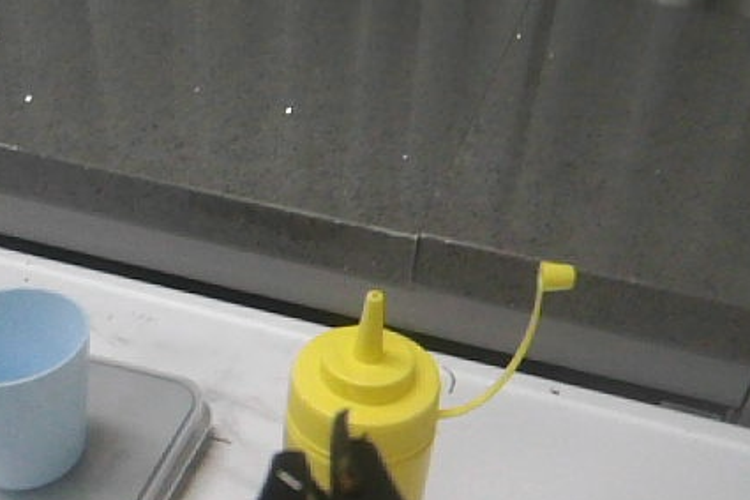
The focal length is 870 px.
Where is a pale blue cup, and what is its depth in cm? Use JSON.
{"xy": [7, 350], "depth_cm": 44.6}
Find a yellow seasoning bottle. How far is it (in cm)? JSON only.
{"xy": [364, 368], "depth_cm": 34.8}
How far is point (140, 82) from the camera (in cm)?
75.2
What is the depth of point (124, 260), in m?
0.675
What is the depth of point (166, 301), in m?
0.655
